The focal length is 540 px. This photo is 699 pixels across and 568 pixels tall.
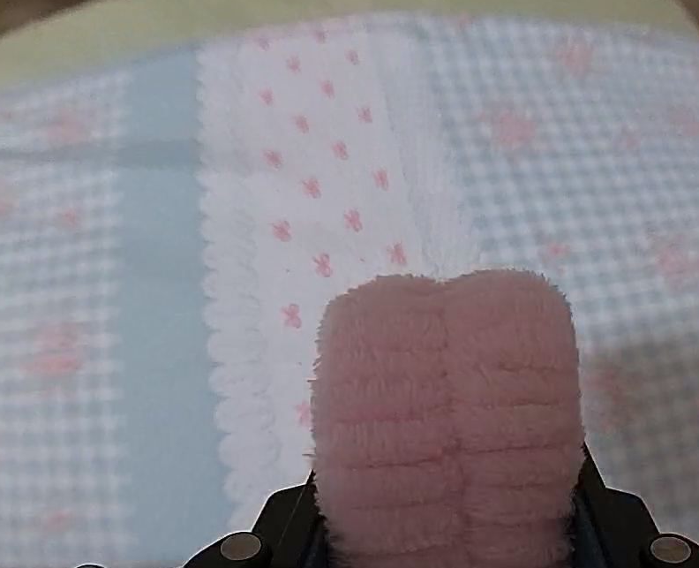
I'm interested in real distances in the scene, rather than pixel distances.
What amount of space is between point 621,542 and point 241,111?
37.8cm

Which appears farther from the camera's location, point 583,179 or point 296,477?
point 583,179

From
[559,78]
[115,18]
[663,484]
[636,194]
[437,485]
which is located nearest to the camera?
[437,485]

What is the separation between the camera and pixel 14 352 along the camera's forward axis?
31.5 centimetres

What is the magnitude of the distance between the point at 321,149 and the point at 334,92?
0.054 meters

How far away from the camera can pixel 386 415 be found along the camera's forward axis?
8.9cm

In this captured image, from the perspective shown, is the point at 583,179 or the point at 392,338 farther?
the point at 583,179

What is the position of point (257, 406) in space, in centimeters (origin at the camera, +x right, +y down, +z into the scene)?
(-5.3, 6.8, 29.8)

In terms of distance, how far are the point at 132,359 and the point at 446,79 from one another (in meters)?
0.291

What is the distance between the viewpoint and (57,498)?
0.285 meters

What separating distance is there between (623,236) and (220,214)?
0.266 metres

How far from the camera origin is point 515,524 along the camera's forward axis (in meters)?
0.085

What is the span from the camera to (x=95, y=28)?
1.477 feet

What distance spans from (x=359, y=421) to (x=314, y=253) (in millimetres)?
246

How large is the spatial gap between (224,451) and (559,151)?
0.967 feet

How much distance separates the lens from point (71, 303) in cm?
32.8

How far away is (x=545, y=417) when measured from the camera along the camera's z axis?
8.8 centimetres

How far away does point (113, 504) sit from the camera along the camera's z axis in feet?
0.906

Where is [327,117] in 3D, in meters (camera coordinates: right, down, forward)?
(-0.018, -0.117, 0.373)

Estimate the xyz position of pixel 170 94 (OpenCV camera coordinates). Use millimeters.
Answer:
(-148, -149, 402)

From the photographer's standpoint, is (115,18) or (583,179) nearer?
(583,179)

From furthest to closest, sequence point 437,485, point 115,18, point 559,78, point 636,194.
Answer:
point 115,18, point 559,78, point 636,194, point 437,485

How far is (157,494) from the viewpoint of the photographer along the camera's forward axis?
277mm
